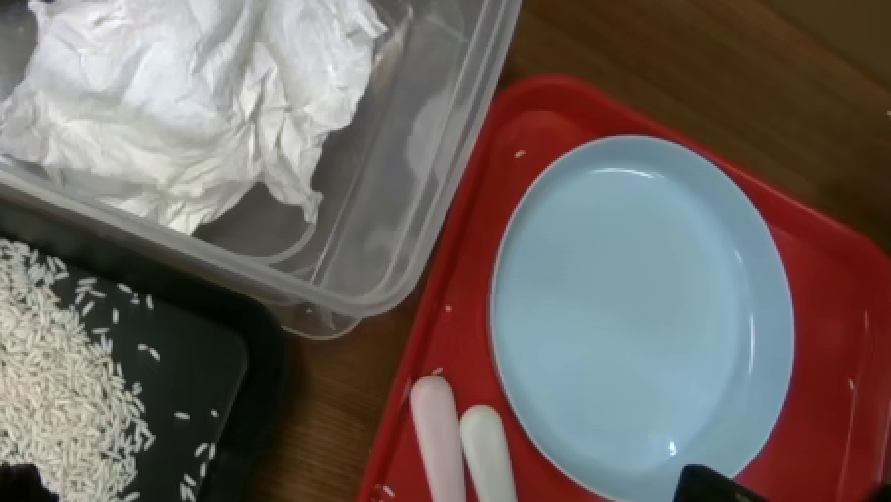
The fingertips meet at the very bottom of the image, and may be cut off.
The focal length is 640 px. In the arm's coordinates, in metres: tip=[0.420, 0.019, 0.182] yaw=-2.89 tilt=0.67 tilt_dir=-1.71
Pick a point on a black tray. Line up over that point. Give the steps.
Black tray: pixel (216, 378)
Where the gripper would land: (233, 414)
Offset right in the picture ≈ -0.007 m
Offset up in the picture ≈ 0.015 m
Picture right, in the arm's axes = (cos(yaw), sin(yaw)) = (cos(-2.89), sin(-2.89)) = (-0.969, -0.249)
Picture up, in the arm's axes = (-sin(yaw), cos(yaw)) = (0.249, -0.969)
Move = offset right × picture right + offset up × picture up = -0.007 × (-0.969, -0.249) + 0.015 × (0.249, -0.969) = (0.011, -0.013) m
Target = tip + move = (0.420, 0.019) + (0.011, -0.013) = (0.431, 0.006) m
Distance to move = √(0.011² + (-0.013)²) = 0.017 m
Lined up to begin with (within 0.02 m)? 0.017 < 0.02, so yes
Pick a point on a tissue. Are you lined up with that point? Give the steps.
Tissue: pixel (198, 72)
Where the gripper would land: (233, 414)
Offset right in the picture ≈ -0.023 m
Offset up in the picture ≈ 0.131 m
Picture right, in the arm's axes = (cos(yaw), sin(yaw)) = (cos(-2.89), sin(-2.89)) = (-0.969, -0.249)
Picture up, in the arm's axes = (-sin(yaw), cos(yaw)) = (0.249, -0.969)
Move = offset right × picture right + offset up × picture up = -0.023 × (-0.969, -0.249) + 0.131 × (0.249, -0.969) = (0.055, -0.121) m
Target = tip + move = (0.420, 0.019) + (0.055, -0.121) = (0.475, -0.102) m
Distance to move = √(0.055² + (-0.121)²) = 0.133 m
Lined up (within 0.02 m)? 0.133 ≥ 0.02, so no
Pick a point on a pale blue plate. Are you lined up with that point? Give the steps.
Pale blue plate: pixel (643, 309)
Where the gripper would land: (233, 414)
Offset right in the picture ≈ 0.212 m
Offset up in the picture ≈ 0.053 m
Picture right, in the arm's axes = (cos(yaw), sin(yaw)) = (cos(-2.89), sin(-2.89)) = (-0.969, -0.249)
Picture up, in the arm's axes = (-sin(yaw), cos(yaw)) = (0.249, -0.969)
Move = offset right × picture right + offset up × picture up = 0.212 × (-0.969, -0.249) + 0.053 × (0.249, -0.969) = (-0.192, -0.104) m
Target = tip + move = (0.420, 0.019) + (-0.192, -0.104) = (0.228, -0.085) m
Distance to move = √((-0.192)² + (-0.104)²) = 0.218 m
Lined up (within 0.02 m)? 0.218 ≥ 0.02, so no
